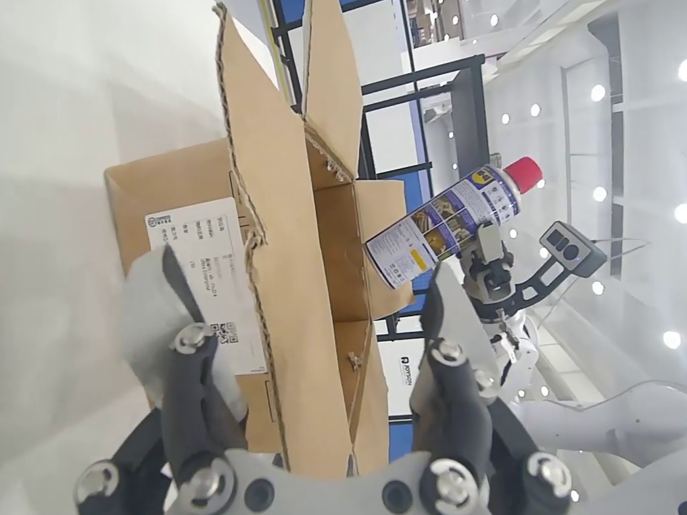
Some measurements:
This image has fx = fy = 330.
The real-world width of the spray can at pixel (444, 225) is close to 6.0cm.
The estimate for the length of the spray can at pixel (444, 225) is 19.7cm.
